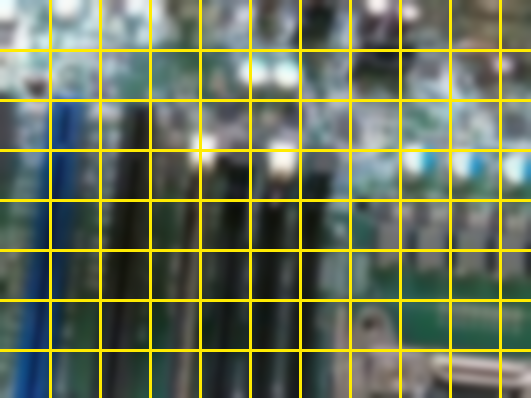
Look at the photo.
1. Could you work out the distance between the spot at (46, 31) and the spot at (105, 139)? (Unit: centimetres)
3.7 centimetres
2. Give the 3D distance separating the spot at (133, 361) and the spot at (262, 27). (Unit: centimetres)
10.1 centimetres
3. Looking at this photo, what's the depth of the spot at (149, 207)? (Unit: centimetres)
20.5 centimetres
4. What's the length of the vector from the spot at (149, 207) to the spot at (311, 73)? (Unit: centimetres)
6.0 centimetres
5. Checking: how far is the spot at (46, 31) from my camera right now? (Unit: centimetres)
21.2 centimetres
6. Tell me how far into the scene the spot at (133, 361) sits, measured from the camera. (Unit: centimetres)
19.8 centimetres
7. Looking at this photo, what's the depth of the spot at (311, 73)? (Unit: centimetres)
21.8 centimetres
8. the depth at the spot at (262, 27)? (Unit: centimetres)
21.9 centimetres
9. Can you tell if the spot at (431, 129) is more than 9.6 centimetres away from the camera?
yep
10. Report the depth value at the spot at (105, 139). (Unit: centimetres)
20.8 centimetres
